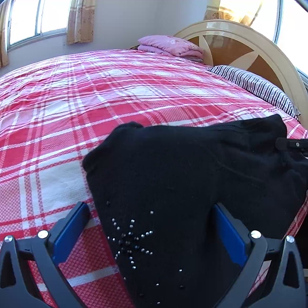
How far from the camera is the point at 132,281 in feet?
0.210

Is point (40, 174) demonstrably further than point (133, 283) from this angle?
Yes

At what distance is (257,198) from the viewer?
112mm

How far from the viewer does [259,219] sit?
0.099 metres

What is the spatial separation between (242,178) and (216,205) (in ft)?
0.158

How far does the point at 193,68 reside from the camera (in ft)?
2.135

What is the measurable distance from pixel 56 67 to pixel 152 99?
548mm

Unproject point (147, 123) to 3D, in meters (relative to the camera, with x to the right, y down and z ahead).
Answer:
(-0.008, -0.039, 0.185)

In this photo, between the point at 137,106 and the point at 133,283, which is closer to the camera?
the point at 133,283

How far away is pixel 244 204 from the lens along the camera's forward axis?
0.108m

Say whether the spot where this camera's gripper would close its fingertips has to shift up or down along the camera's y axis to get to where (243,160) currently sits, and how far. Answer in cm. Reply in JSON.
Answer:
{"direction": "up", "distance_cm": 3.6}

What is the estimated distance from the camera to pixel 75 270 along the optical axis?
0.064 meters

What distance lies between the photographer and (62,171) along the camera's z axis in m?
0.116

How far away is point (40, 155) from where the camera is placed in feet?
0.405

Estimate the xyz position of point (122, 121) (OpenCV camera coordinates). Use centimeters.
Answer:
(-4.1, -4.4, 18.4)

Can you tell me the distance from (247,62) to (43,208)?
1.341 metres

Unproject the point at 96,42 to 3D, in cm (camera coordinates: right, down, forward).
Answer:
(-78.6, -158.7, 147.6)

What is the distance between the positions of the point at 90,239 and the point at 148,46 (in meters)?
1.477

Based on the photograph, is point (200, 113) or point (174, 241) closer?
point (174, 241)

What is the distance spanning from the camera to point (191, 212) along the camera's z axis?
3.74 inches

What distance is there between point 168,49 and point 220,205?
1.250 meters

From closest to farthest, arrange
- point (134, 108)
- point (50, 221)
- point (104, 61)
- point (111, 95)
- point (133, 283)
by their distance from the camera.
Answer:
point (133, 283) → point (50, 221) → point (134, 108) → point (111, 95) → point (104, 61)

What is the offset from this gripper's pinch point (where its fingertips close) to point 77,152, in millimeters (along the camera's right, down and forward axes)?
(-74, -44, 6)

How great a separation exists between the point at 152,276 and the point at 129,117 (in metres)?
0.180

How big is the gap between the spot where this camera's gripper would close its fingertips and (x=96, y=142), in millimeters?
81

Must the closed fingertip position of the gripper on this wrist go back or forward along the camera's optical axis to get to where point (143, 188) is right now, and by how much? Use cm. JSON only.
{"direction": "back", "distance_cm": 3.2}

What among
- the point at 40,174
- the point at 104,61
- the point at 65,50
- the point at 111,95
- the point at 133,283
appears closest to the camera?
the point at 133,283
